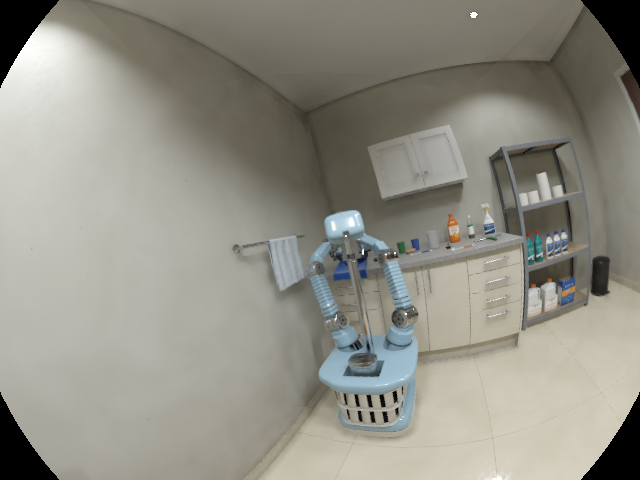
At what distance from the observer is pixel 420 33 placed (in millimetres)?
1043

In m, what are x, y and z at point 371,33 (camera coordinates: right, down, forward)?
(0.408, -1.638, 1.091)

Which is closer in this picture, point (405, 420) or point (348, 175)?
point (405, 420)

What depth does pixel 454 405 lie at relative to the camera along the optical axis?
0.858 meters

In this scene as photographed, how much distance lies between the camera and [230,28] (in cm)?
82.5

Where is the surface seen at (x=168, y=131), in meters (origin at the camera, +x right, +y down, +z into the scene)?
(-0.694, -0.497, 0.716)

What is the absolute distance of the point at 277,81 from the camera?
156.1 cm

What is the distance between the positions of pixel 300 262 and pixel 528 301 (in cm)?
199.3

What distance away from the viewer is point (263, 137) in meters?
1.398

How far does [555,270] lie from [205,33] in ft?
11.923

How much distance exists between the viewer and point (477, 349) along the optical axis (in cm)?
124.3

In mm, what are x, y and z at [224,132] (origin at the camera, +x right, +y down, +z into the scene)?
(-557, -627, 1051)

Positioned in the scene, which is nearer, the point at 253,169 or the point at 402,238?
the point at 253,169

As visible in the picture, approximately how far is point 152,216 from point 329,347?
5.195 feet

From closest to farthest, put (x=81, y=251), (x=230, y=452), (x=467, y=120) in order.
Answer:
(x=81, y=251) < (x=230, y=452) < (x=467, y=120)

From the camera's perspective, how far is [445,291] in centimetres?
129.7

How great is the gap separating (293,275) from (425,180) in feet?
4.293

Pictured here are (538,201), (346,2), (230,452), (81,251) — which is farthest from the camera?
(538,201)

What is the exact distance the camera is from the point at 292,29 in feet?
3.224

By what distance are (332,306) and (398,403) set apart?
66.9 cm

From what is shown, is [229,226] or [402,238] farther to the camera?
[402,238]

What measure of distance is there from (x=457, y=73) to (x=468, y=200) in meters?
1.413

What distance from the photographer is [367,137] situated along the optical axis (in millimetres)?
1971
